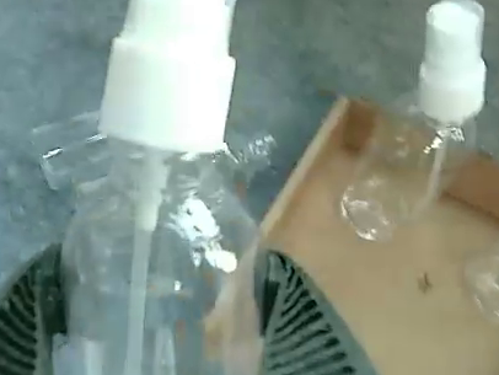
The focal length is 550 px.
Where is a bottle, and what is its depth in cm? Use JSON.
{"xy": [424, 138], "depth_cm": 23.0}
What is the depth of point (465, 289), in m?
0.284
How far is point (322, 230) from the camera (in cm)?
30.2
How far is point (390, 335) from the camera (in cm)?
27.5
